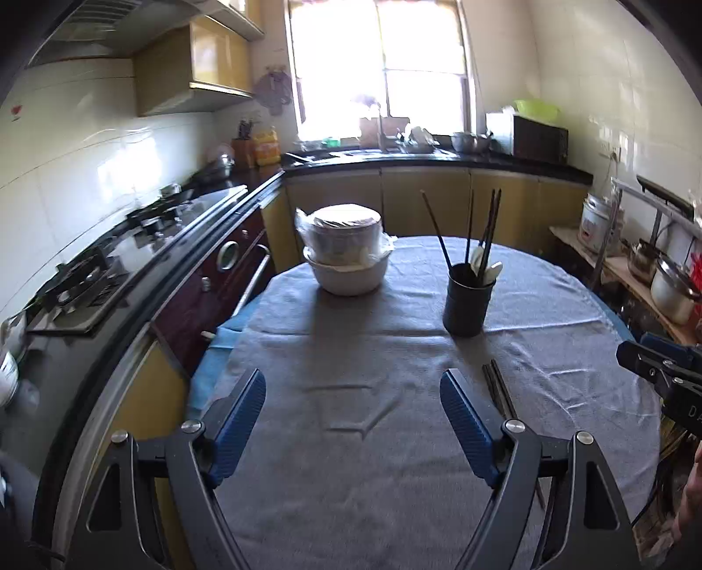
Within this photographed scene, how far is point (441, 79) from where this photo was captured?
4.128ft

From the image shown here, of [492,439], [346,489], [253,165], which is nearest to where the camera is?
[492,439]

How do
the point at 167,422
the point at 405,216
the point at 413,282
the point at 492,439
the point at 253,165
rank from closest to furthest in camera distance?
the point at 492,439, the point at 167,422, the point at 413,282, the point at 405,216, the point at 253,165

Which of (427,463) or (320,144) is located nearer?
(427,463)

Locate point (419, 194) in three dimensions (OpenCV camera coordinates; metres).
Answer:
(0.312, -0.488, 1.137)

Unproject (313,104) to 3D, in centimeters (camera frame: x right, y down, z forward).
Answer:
(-24.1, -126.5, 138.5)

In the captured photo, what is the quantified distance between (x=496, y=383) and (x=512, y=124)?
143.1 centimetres

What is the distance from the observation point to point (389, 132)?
1.40m

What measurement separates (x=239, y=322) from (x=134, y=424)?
29.4cm

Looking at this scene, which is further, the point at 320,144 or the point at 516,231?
the point at 320,144

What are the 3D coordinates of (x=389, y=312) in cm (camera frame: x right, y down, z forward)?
(7.2, 2.2, 49.8)

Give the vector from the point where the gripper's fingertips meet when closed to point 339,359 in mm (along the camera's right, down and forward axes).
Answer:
(-18, 58, 288)

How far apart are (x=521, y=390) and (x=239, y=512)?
16.34 inches

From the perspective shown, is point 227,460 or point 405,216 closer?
point 227,460

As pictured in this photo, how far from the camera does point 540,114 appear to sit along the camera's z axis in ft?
3.22

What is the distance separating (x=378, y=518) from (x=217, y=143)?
193.2cm

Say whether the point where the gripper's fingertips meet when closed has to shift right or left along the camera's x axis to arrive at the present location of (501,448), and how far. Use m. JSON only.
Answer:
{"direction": "right", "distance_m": 0.047}

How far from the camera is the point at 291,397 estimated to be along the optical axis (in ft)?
1.20

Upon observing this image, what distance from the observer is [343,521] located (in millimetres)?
221

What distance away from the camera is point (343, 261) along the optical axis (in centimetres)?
48.4

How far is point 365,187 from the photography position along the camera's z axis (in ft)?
3.68

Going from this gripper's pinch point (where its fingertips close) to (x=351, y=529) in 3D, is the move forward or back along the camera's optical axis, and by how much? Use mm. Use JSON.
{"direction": "forward", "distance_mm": 83}

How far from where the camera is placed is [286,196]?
1.12 metres

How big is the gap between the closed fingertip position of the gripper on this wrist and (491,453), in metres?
0.08

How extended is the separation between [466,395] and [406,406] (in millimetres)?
270

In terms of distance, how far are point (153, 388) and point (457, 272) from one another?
524 mm

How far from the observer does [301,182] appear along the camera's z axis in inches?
43.39
